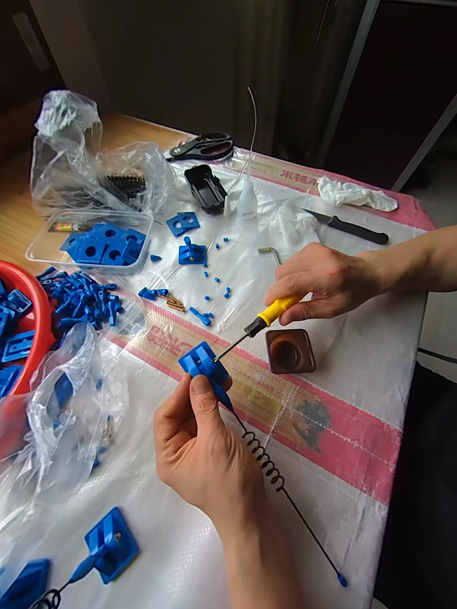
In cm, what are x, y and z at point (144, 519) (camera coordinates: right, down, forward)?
(-8.5, 21.8, 22.5)

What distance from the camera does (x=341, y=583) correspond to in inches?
7.70

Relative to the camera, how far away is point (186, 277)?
1.140 ft

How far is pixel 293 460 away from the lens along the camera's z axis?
0.785 ft

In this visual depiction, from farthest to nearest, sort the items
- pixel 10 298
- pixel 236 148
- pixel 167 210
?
pixel 236 148 → pixel 167 210 → pixel 10 298

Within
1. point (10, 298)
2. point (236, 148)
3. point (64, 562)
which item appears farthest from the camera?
point (236, 148)

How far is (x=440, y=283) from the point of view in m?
0.306

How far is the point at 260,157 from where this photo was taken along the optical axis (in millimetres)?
472

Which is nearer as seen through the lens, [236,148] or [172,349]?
[172,349]

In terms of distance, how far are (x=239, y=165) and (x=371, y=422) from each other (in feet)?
1.620

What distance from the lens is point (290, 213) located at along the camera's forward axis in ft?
1.191

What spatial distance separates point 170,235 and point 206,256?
0.265ft

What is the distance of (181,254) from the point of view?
0.360m

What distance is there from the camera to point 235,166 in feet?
1.518

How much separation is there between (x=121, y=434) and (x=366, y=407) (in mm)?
286

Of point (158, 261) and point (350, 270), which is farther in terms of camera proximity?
point (158, 261)

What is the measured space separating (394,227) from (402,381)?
270 millimetres

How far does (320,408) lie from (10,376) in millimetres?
372

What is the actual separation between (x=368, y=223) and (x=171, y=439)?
445 millimetres

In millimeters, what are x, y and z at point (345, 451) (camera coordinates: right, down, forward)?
(126, 159, 240)

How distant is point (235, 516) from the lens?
0.542 ft

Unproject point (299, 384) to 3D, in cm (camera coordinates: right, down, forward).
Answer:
(8.7, 9.8, 27.2)
